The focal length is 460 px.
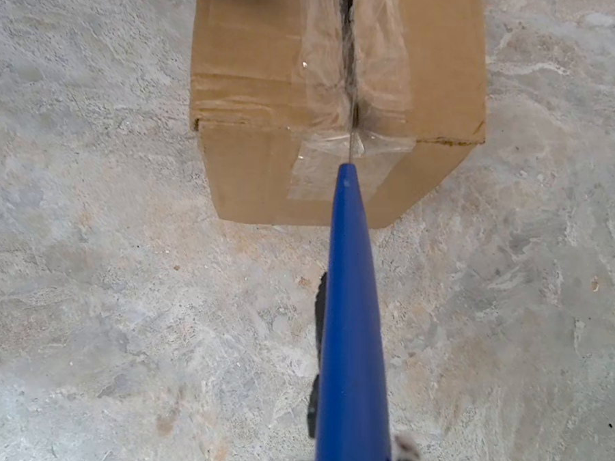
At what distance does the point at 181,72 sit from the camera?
0.35 m

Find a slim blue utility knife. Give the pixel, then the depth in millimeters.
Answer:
(352, 339), 98 millimeters

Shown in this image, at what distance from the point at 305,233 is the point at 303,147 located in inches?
5.84

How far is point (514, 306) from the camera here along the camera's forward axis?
0.35 meters

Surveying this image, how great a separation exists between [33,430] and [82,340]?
0.178 feet

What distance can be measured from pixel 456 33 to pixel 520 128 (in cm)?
21.6

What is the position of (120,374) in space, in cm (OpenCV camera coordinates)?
(-11.8, 8.6, 30.6)

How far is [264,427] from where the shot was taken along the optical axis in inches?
12.22

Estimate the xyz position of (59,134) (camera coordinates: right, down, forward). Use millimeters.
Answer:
(-168, -61, 331)

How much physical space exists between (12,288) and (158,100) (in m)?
0.15

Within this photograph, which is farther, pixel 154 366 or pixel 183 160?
pixel 183 160

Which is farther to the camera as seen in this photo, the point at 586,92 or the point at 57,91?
the point at 586,92

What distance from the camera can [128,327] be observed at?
1.024 ft

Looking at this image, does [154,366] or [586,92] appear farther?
[586,92]

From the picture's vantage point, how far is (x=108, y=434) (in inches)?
11.76

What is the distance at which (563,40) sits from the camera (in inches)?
15.99

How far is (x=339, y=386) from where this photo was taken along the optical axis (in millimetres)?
91

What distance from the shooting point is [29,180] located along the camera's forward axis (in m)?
0.32
